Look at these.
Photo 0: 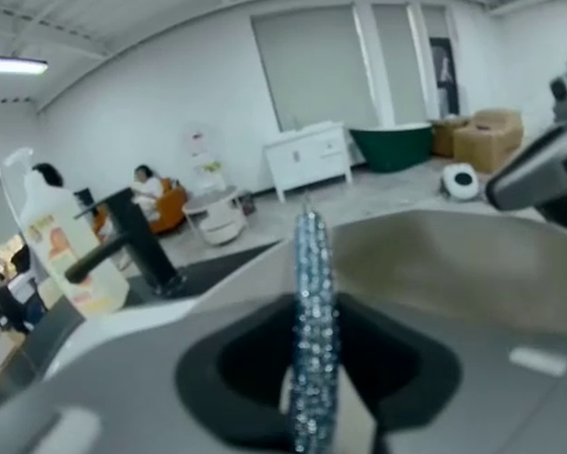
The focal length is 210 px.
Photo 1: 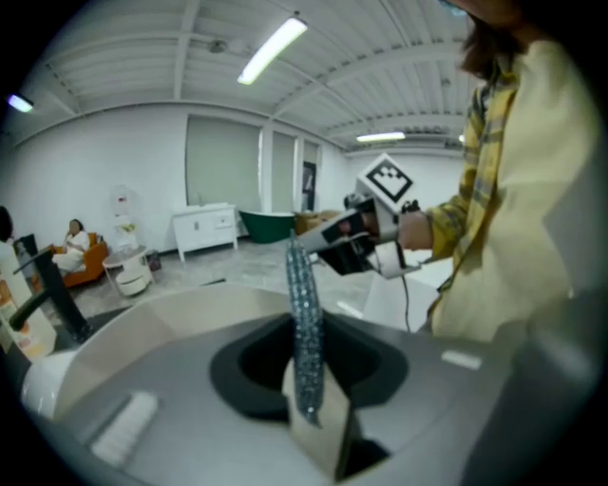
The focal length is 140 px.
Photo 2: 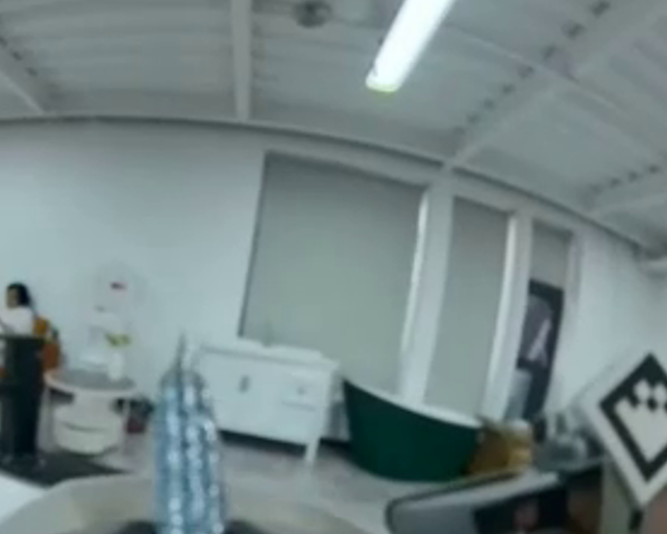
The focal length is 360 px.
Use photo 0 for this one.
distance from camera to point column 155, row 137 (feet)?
Depth: 8.7 feet.
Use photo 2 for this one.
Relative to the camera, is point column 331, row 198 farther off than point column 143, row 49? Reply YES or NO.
YES
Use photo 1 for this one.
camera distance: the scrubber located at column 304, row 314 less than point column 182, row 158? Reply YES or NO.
YES
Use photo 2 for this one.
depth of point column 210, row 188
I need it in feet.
Depth: 10.4 feet.
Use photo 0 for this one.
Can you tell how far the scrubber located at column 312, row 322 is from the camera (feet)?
Somewhere near 0.3 feet.
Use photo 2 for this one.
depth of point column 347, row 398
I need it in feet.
Around 9.4 feet.
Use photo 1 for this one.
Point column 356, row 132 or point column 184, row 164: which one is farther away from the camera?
Point column 356, row 132 is deeper.
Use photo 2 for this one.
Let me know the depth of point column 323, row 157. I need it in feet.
It's roughly 11.5 feet from the lens.
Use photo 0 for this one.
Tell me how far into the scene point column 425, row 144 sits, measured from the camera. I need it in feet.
I'd say 7.6 feet.
